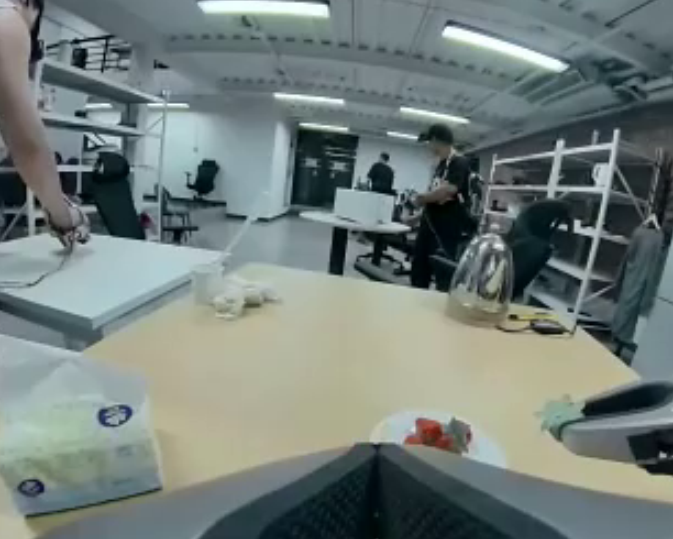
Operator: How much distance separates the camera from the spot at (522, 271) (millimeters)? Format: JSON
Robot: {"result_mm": 1001}
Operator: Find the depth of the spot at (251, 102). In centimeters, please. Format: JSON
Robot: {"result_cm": 518.8}
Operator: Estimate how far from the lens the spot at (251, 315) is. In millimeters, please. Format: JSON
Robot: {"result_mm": 646}
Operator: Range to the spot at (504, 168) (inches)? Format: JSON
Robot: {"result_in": 186.5}
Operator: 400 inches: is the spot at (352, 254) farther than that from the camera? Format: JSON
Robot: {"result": false}
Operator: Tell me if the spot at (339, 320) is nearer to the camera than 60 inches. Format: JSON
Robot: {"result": true}
